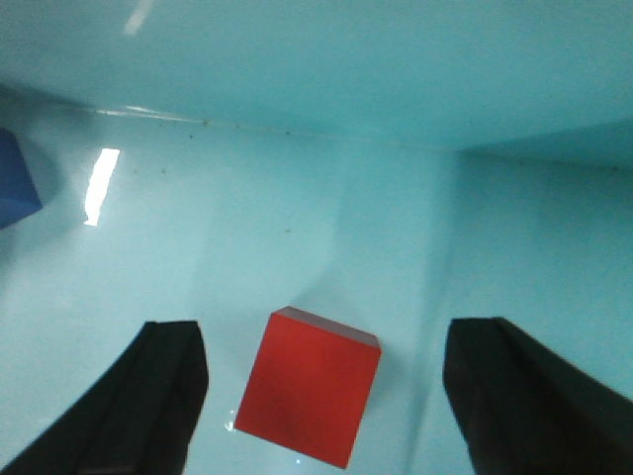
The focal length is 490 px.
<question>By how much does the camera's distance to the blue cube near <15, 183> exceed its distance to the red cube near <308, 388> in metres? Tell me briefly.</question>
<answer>0.038 m.</answer>
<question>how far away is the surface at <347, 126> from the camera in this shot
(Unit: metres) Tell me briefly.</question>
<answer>Looks like 0.185 m.</answer>
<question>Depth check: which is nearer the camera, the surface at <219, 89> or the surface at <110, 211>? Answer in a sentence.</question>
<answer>The surface at <219, 89> is in front.</answer>
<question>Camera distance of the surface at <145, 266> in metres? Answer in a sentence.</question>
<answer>That's 0.196 m.</answer>
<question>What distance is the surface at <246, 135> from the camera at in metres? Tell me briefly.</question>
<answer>Somewhere near 0.200 m.</answer>
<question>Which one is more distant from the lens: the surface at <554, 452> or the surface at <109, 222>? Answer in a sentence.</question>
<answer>That would be the surface at <109, 222>.</answer>
